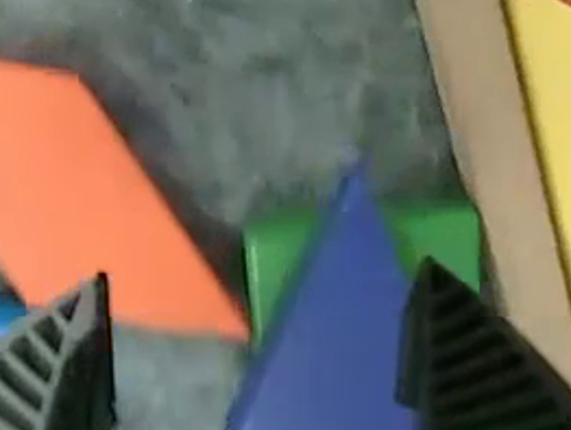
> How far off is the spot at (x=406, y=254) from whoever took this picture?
15.3 centimeters
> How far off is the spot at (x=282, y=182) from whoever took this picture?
15.4 centimeters
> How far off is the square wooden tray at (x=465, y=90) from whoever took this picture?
14.5 centimeters
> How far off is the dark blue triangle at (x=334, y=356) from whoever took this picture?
15.3 centimeters
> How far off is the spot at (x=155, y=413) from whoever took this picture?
16.5 centimeters
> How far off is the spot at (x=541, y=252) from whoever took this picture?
15.5 centimeters
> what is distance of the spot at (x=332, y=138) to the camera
15.2 centimeters
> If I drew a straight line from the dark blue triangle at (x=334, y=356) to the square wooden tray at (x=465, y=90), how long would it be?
4.4 centimeters
